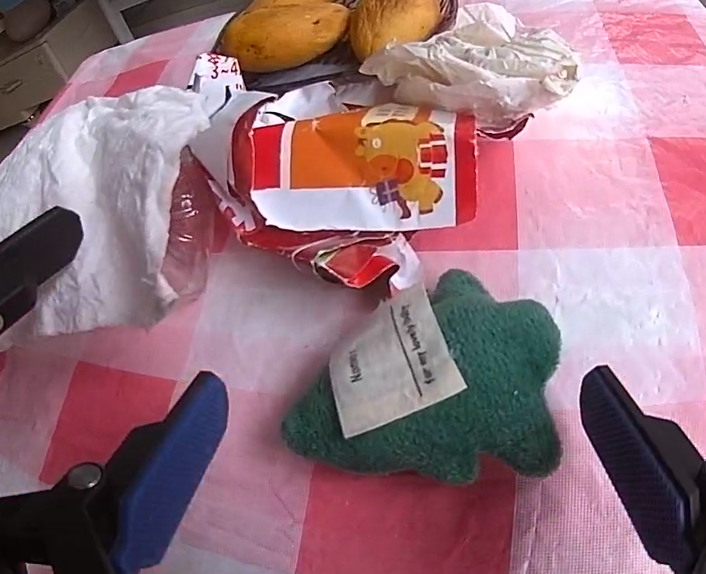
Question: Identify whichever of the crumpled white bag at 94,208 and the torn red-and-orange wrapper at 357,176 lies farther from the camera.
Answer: The torn red-and-orange wrapper is farther.

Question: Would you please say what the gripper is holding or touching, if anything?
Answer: The gripper is open and isn't holding anything.

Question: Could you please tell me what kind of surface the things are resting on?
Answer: A table with a red-and-white checkered cloth

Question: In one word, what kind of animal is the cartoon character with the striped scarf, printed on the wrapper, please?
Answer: Bear

